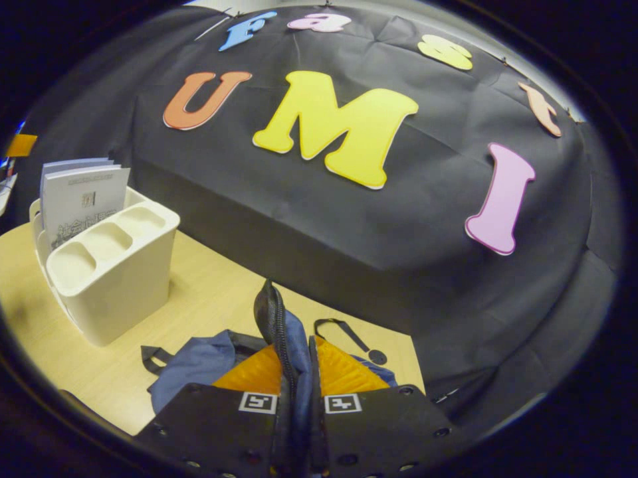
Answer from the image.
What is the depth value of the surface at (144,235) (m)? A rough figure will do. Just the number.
0.25
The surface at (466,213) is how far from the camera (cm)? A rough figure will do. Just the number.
41
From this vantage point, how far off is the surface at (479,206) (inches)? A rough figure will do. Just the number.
16
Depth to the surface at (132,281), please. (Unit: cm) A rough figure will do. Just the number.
21
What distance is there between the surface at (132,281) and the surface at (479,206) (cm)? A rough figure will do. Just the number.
66
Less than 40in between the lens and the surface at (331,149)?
yes
